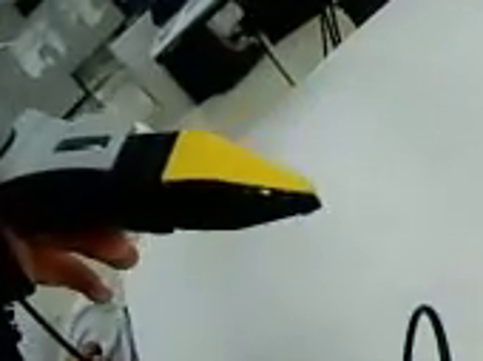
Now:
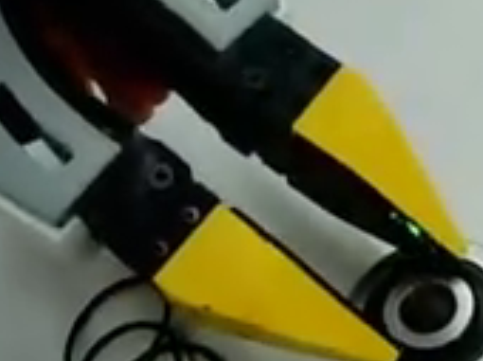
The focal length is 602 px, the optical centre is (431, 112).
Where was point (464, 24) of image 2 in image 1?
out of view
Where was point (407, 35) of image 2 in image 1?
out of view
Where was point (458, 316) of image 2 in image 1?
out of view
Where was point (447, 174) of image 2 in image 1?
out of view
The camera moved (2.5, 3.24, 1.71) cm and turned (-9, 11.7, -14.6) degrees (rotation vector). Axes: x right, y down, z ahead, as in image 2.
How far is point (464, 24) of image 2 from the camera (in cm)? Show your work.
In image 1: out of view, so can't triangulate
Depth by eye ≈ 23.2 cm
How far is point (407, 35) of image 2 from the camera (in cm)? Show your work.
In image 1: out of view, so can't triangulate
Depth by eye ≈ 23.6 cm
